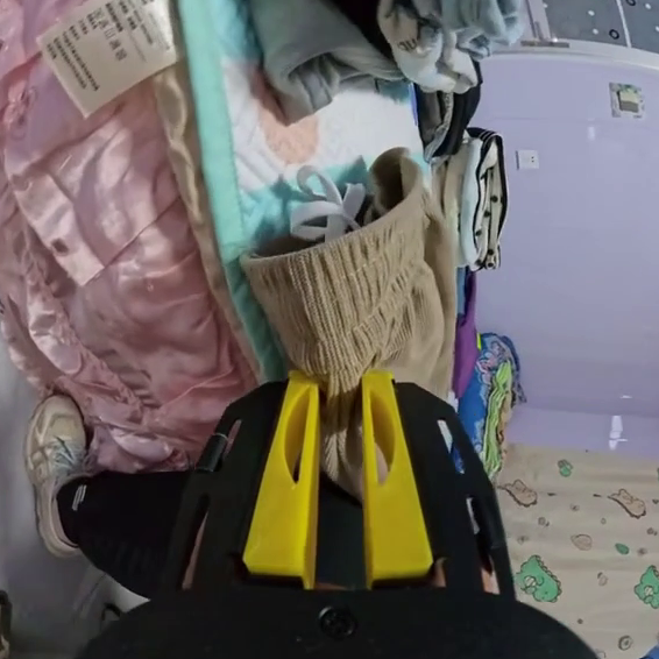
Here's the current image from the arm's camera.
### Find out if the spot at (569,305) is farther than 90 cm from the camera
yes

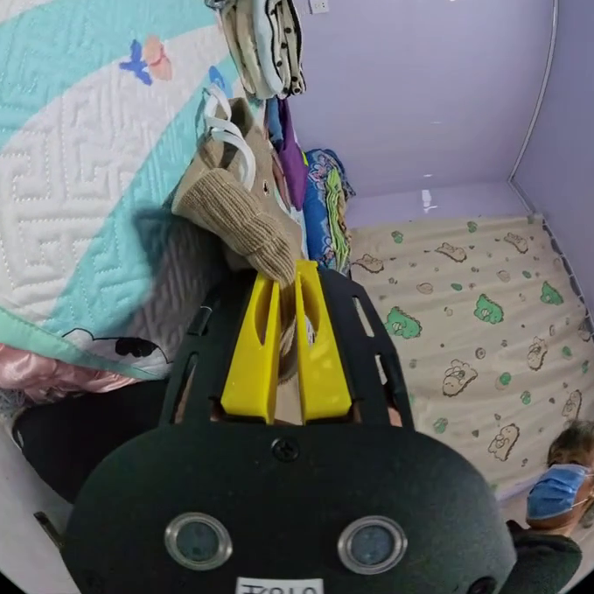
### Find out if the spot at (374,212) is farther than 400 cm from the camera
no

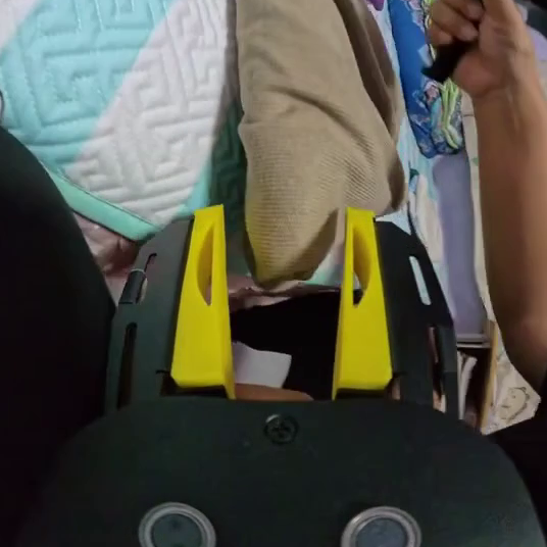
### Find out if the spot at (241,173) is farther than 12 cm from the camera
yes

